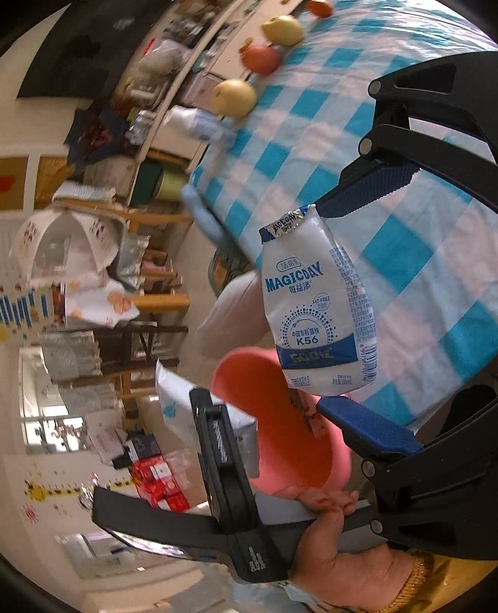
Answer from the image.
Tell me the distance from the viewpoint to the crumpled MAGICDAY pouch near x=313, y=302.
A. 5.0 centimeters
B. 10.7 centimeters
B. 10.7 centimeters
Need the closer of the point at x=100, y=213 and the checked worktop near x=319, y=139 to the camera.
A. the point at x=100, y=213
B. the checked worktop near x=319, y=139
B. the checked worktop near x=319, y=139
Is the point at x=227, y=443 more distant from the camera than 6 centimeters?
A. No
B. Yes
B. Yes
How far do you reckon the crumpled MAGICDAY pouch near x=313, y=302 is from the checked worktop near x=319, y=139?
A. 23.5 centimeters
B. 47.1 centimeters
A. 23.5 centimeters
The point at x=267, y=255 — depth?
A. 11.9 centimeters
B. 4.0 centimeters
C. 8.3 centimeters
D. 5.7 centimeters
A. 11.9 centimeters
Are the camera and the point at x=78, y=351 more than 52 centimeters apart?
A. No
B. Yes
B. Yes
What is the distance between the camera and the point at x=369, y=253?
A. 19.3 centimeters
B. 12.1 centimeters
A. 19.3 centimeters
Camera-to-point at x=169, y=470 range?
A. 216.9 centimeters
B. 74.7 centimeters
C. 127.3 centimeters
A. 216.9 centimeters
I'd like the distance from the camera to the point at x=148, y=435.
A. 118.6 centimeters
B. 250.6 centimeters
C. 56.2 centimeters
B. 250.6 centimeters
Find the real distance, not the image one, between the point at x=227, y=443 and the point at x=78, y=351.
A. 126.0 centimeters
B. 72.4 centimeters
A. 126.0 centimeters
